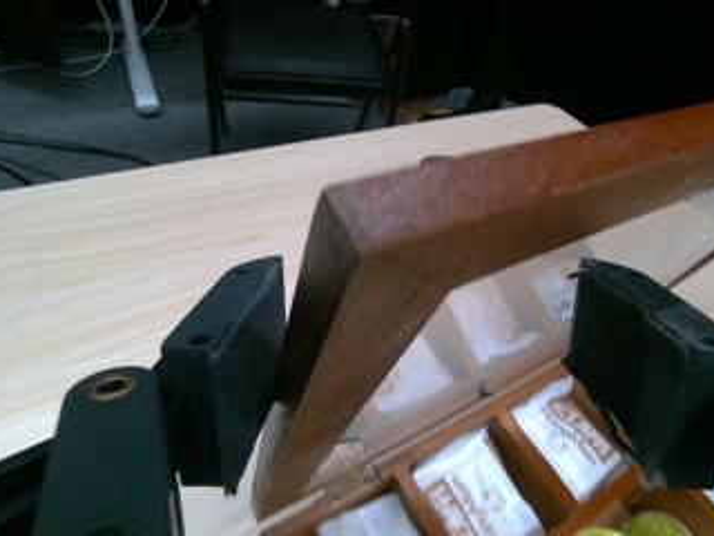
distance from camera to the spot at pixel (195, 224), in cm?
38.8cm
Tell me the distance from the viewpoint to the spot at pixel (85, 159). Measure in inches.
54.5in
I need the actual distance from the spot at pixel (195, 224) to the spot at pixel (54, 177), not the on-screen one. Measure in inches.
45.6in
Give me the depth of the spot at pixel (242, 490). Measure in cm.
25.6cm
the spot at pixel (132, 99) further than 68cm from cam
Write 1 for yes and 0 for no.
1
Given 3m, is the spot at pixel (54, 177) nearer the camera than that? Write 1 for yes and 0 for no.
1
